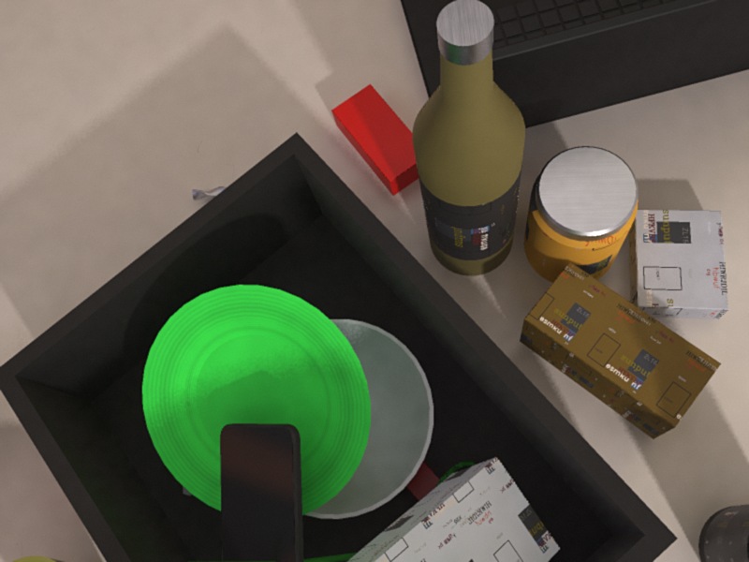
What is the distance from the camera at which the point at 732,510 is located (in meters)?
0.534

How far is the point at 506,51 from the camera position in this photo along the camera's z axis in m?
0.496

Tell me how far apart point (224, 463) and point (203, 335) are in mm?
94

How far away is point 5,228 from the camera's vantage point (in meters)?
0.743

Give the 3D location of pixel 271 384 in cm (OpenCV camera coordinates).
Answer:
(-7.6, 7.7, 55.0)

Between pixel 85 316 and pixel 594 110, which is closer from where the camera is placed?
pixel 85 316

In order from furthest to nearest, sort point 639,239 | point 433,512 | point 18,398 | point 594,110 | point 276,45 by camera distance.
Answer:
point 276,45
point 594,110
point 639,239
point 18,398
point 433,512

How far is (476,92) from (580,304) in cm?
21.3

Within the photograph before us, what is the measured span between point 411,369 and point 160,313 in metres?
0.222

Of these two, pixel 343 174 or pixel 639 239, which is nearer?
pixel 639 239

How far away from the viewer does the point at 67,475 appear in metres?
0.528

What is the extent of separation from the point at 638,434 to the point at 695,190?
225 mm

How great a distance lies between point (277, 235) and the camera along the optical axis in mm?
670

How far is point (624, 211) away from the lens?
0.539 metres

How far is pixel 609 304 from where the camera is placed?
1.848 feet

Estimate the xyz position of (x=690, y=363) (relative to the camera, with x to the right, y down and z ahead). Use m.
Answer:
(0.232, 0.061, 0.541)

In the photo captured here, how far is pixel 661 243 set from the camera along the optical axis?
2.024 ft
